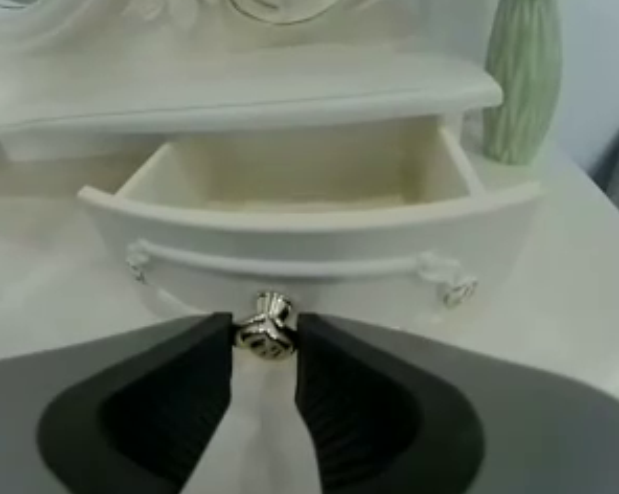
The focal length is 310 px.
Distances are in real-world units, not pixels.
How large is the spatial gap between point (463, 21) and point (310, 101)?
6.83 inches

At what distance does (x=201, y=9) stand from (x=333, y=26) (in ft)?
0.358

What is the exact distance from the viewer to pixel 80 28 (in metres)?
0.197

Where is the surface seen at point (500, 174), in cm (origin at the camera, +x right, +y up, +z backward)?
(14.7, 4.7, -22.4)

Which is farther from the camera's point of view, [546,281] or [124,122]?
[546,281]

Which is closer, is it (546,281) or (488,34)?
(546,281)

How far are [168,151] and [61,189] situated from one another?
21.7 cm

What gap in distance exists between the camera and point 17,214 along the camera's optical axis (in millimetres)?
246

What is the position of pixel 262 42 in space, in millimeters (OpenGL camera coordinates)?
(-34, 159, -212)

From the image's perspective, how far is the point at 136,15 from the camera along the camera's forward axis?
19.7 centimetres

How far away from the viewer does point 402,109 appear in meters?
0.121

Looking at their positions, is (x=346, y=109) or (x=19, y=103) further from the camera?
(x=19, y=103)

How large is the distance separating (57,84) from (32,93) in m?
0.048

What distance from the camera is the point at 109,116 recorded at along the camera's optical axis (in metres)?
0.144

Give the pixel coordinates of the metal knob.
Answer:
(266,325)

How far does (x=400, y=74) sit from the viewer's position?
13.8 cm

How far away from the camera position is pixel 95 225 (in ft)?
0.746

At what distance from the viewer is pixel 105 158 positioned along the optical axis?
11.82 inches
